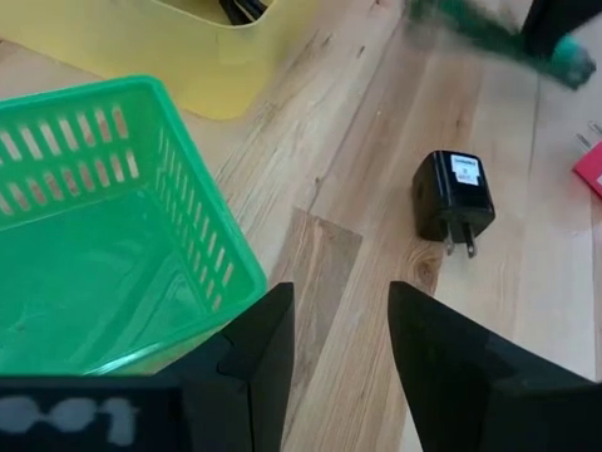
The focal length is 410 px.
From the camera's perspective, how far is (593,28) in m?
0.391

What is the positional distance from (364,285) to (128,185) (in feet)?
0.413

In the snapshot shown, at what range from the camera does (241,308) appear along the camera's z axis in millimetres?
123

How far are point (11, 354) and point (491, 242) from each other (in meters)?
0.235

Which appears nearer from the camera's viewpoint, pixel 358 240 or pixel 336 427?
pixel 336 427

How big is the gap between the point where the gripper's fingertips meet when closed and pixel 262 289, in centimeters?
3.0

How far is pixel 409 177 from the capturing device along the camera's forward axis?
0.244 m

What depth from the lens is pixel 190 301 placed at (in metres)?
0.181

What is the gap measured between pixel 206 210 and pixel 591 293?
214 millimetres

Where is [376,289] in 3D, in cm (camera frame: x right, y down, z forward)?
(3.8, 3.1, 20.0)

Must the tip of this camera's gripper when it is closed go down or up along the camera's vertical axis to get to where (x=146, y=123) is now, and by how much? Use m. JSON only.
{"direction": "up", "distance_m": 0.064}

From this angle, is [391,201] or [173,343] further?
[391,201]

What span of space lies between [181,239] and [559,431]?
0.547ft

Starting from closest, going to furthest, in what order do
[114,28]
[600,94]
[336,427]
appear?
[336,427] → [114,28] → [600,94]

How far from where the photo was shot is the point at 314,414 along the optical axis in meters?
0.164

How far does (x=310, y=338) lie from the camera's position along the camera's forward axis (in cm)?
18.1

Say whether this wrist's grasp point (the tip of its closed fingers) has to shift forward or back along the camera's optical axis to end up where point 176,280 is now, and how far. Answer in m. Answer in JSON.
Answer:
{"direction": "forward", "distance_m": 0.076}

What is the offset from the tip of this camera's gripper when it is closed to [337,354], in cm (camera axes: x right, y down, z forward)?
(0.4, 3.7, 7.0)

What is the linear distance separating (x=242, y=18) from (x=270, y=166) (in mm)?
121

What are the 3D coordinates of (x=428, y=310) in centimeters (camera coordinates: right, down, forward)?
(2.7, 1.8, 8.5)

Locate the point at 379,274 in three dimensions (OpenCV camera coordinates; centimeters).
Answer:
(4.0, 2.5, 20.5)

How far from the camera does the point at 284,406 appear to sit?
0.084 metres

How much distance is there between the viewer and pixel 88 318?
0.558 ft

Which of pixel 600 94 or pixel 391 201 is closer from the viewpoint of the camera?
pixel 391 201

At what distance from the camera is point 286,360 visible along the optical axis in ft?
0.279

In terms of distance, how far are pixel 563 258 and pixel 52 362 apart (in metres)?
0.263

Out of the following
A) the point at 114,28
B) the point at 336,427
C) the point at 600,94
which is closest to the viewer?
the point at 336,427
